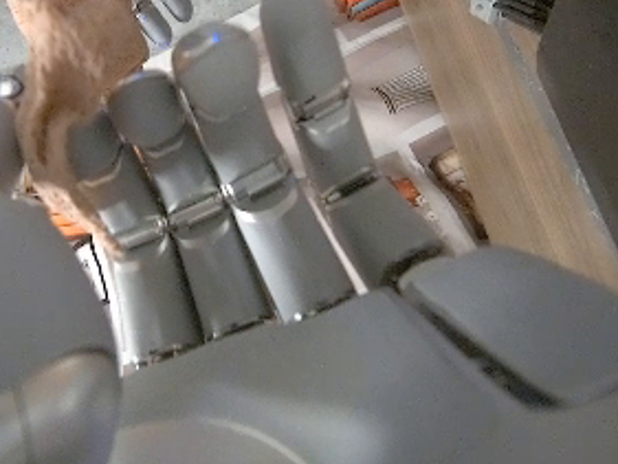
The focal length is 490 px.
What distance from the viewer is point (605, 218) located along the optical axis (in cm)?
31.1

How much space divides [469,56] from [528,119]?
0.425ft

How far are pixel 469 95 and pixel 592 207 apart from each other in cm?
23.5

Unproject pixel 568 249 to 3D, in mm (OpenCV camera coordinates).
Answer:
(193, 11, 462)

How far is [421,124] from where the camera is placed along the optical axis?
0.764m

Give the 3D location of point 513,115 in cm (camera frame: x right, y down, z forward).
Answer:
(17.0, -9.6, 49.7)

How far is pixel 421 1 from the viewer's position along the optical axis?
0.701 m

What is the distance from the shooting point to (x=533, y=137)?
1.544ft

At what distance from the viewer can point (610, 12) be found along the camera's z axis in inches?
10.21

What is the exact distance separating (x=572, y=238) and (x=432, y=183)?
0.938 feet

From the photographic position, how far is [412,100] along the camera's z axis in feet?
2.558

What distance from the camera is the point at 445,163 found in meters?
0.736

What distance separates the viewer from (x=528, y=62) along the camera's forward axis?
0.439 metres

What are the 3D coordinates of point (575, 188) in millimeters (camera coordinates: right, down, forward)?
(181, -31, 422)

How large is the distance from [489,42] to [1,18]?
34.56 inches

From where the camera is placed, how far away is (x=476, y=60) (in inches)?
21.78
